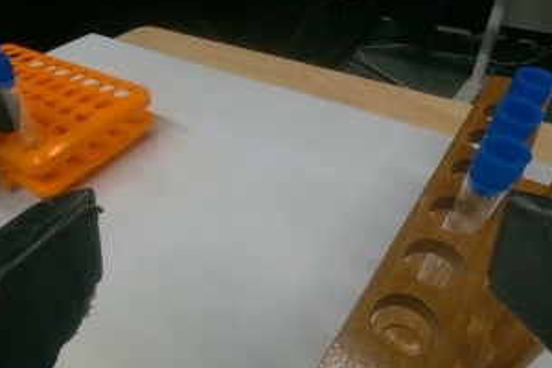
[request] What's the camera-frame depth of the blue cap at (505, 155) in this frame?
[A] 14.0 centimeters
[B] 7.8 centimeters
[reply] [A] 14.0 centimeters
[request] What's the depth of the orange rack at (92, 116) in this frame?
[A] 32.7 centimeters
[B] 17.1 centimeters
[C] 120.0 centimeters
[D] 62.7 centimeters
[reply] [A] 32.7 centimeters
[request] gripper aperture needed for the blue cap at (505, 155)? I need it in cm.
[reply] 1.5 centimeters
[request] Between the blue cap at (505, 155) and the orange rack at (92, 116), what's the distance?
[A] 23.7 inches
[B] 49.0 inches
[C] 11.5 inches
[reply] [C] 11.5 inches
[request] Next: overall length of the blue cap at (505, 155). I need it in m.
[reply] 0.022 meters
